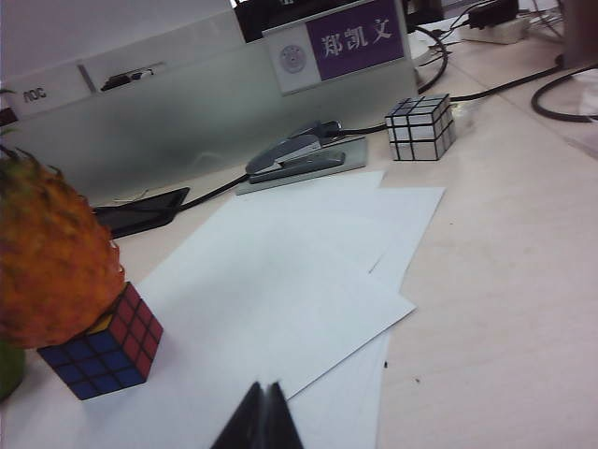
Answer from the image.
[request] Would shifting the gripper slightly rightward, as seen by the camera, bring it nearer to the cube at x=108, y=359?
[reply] no
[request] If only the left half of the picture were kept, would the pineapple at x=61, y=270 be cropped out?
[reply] no
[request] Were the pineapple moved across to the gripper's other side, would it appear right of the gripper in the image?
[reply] yes
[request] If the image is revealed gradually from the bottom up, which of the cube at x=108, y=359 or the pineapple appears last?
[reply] the pineapple
